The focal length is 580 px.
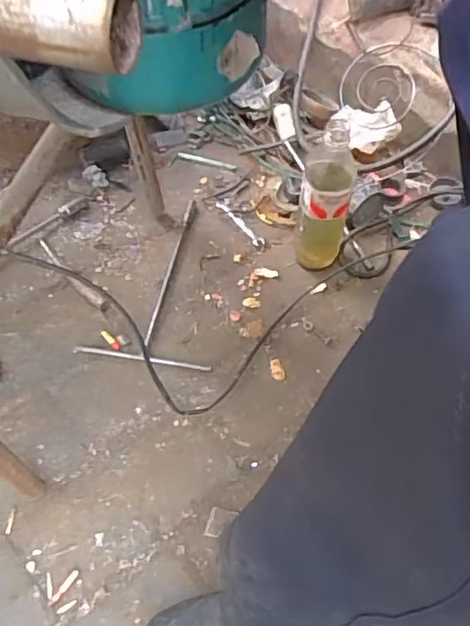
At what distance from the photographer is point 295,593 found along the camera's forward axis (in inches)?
14.79

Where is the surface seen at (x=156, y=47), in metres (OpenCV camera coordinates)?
(-0.044, -0.147, 0.327)

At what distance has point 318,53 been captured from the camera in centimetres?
104.3

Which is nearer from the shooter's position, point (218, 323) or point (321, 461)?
point (321, 461)

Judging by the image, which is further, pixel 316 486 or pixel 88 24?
pixel 316 486

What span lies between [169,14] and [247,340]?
508 millimetres

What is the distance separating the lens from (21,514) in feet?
2.089

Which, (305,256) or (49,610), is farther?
(305,256)

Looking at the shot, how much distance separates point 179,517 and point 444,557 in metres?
0.431

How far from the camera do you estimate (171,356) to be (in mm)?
767

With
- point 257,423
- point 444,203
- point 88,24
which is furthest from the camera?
point 444,203

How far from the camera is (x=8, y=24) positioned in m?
0.174

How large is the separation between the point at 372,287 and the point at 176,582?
0.475m

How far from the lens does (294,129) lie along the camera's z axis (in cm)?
102.2

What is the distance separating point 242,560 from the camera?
389 mm

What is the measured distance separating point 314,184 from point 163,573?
1.605 ft

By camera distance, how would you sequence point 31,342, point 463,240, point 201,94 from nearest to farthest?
point 463,240
point 201,94
point 31,342

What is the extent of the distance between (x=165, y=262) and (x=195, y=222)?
9.8 centimetres

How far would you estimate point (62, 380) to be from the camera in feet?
2.446

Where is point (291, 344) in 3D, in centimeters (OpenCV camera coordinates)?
(7.6, 4.3, 77.5)

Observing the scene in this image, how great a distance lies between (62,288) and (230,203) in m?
0.300

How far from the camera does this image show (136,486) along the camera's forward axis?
0.658 m

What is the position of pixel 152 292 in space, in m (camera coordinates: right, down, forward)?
(-0.118, -0.030, 0.834)
